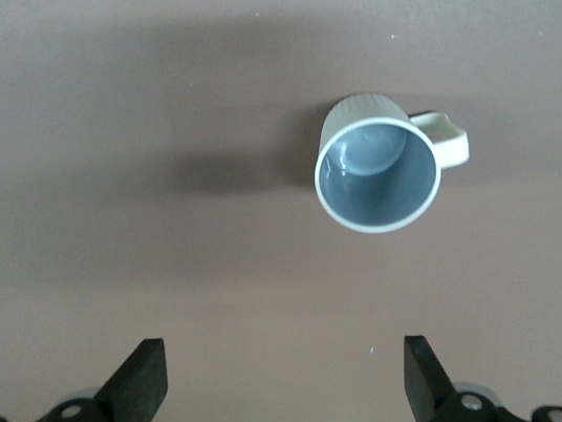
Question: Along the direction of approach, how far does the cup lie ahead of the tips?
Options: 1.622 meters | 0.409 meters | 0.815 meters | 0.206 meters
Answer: 0.206 meters

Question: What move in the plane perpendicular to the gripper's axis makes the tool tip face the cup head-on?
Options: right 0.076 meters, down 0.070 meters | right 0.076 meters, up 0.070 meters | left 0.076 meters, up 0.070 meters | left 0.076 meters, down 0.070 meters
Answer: right 0.076 meters, up 0.070 meters

